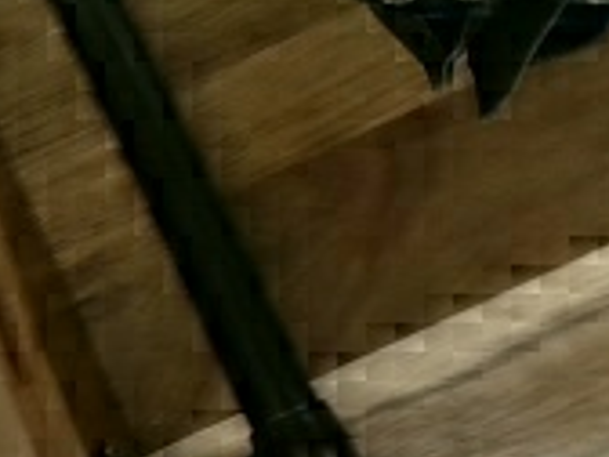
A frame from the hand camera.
how much behind the spot at pixel (226, 230) is the spot at pixel (309, 41)
Report lengths in cm. Use a full sentence. Answer: Depth-wise, the spot at pixel (309, 41) exceeds the spot at pixel (226, 230) by 8.4 cm.
Is the spot at pixel (538, 143) in excess of 20 cm from the lens? Write 1 for yes and 0 for no. Answer: 1
Need the farther of the spot at pixel (135, 143) and the spot at pixel (99, 208) from the camera. Use a full sentence. Answer: Between the spot at pixel (135, 143) and the spot at pixel (99, 208), the object deeper in the scene is the spot at pixel (99, 208).
Less than 60 cm from the camera: is that where the spot at pixel (400, 411) is? Write 1 for yes and 0 for no. Answer: 1
From where this photo was taken, how far away is the spot at pixel (295, 382)? Report lengths in cm. Use a full sentence. Answer: The spot at pixel (295, 382) sits 30.7 cm from the camera.
